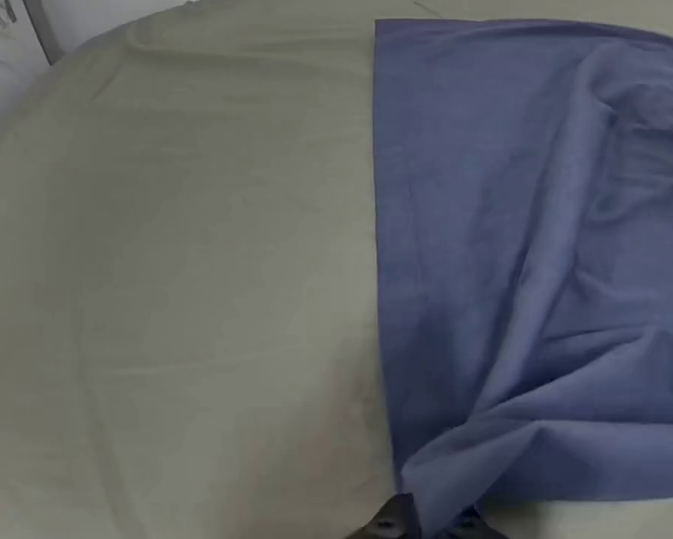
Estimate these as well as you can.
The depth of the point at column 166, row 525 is 14 centimetres.
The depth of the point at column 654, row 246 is 17 centimetres.
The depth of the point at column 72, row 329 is 22 centimetres.
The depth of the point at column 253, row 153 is 29 centimetres.
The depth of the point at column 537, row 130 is 25 centimetres.
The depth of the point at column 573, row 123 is 24 centimetres.
